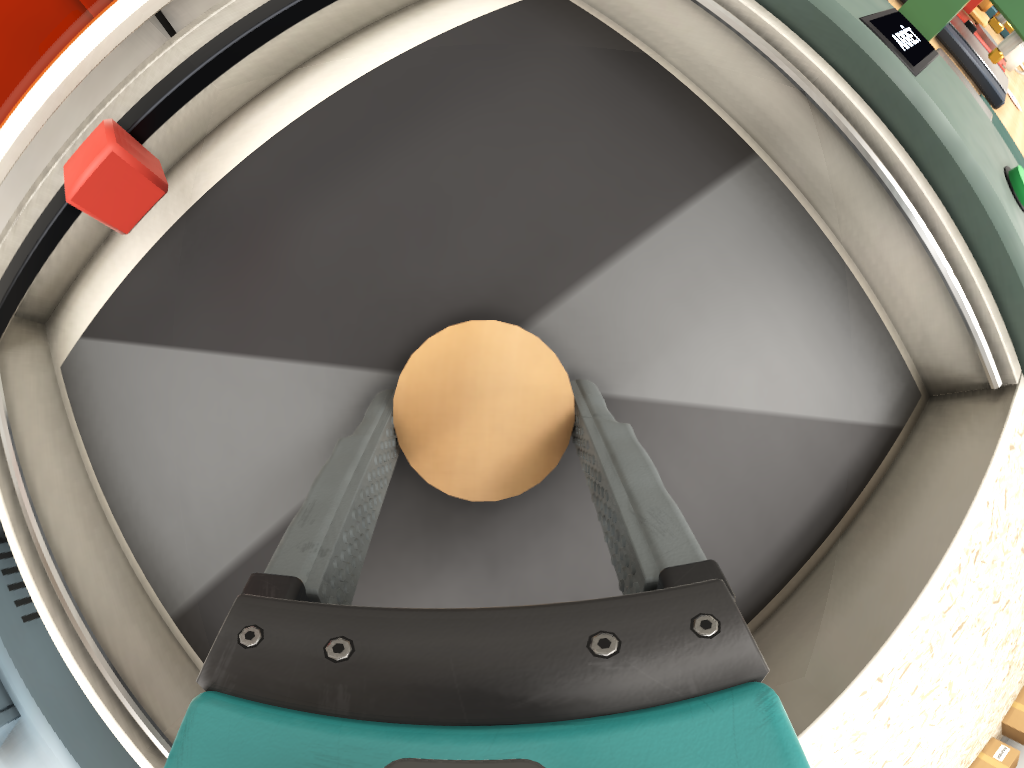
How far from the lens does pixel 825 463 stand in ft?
0.582

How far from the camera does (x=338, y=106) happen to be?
0.640 ft

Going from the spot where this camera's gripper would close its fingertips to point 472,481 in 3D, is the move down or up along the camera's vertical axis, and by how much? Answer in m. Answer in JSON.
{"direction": "down", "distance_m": 0.025}

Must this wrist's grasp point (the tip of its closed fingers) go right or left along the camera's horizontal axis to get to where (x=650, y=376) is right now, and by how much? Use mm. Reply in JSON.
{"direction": "right", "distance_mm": 70}

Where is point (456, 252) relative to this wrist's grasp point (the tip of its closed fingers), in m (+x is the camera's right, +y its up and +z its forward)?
(-0.014, 0.066, 0.017)

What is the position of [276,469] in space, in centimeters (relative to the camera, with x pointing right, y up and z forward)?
(-10.6, -3.8, 17.2)

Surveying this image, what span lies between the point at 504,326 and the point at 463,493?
0.058 meters

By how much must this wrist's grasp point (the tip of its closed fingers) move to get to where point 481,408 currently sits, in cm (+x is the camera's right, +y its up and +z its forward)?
(0.0, 0.0, -2.3)

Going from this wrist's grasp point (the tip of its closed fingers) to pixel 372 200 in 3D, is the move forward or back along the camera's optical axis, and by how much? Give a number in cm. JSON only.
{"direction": "forward", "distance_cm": 2.0}

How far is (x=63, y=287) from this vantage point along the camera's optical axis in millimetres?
177

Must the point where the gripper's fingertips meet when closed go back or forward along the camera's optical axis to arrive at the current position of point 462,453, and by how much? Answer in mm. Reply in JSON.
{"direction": "back", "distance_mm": 25}

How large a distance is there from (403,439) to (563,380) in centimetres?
5.8

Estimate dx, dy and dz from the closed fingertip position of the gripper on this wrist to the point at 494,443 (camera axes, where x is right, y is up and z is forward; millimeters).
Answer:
(4, -12, -24)

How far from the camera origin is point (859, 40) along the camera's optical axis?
0.348 ft

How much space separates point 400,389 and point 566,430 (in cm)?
5.8

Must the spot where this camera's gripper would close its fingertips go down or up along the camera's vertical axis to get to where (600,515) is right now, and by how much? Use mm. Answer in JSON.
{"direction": "down", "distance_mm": 27}

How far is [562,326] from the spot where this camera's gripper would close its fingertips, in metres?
0.048

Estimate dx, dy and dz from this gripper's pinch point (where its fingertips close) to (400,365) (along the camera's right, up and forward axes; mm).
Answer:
(-37, 16, 11)

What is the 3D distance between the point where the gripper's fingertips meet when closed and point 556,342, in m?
0.041

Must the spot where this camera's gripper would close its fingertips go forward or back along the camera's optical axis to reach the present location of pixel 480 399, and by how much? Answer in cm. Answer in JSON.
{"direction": "back", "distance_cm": 2.3}
